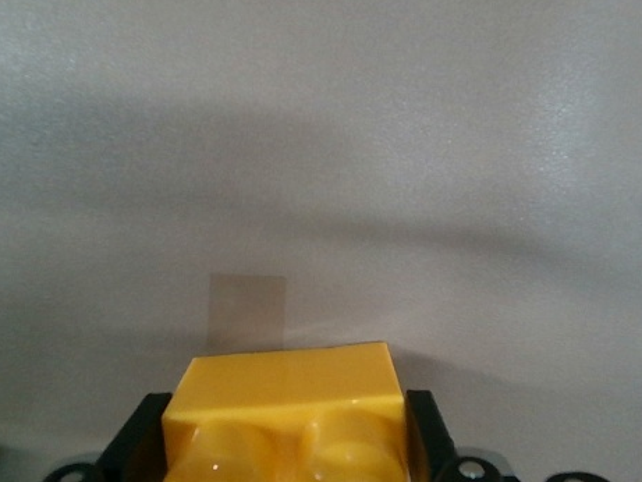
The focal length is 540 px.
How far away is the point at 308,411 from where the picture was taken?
0.150 meters

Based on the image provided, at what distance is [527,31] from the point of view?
166 mm

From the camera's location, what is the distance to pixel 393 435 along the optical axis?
0.481 feet

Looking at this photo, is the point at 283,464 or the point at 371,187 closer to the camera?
the point at 283,464

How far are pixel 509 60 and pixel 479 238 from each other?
58mm

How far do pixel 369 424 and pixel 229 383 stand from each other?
4.5 centimetres

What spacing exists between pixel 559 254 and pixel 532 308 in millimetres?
20

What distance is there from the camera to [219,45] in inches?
6.45

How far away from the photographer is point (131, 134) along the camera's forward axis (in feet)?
0.552

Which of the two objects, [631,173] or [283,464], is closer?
[283,464]

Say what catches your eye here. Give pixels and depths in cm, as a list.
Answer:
- yellow block (284,438): 15.1 cm

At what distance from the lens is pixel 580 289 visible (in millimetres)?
182

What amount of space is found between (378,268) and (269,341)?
4.4 centimetres

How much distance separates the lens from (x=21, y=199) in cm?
17.1

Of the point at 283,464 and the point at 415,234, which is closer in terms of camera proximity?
the point at 283,464

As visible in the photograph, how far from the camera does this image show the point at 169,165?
6.71 inches

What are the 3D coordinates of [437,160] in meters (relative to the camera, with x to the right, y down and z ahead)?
(0.038, -0.026, 0.173)

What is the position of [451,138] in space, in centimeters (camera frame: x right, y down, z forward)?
(4.2, -3.3, 17.2)
